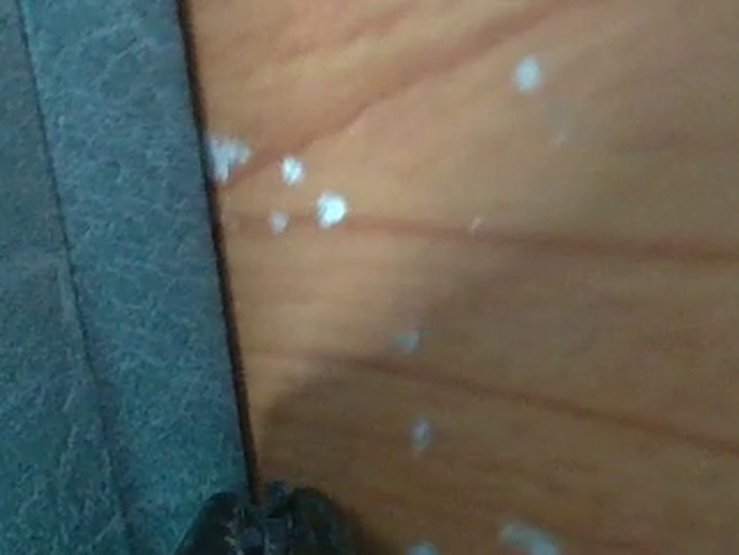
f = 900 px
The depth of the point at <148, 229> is 3.4 inches.
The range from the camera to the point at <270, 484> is 3.8 inches.
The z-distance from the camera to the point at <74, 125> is 3.0 inches.
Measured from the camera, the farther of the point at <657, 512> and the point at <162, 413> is the point at <162, 413>.
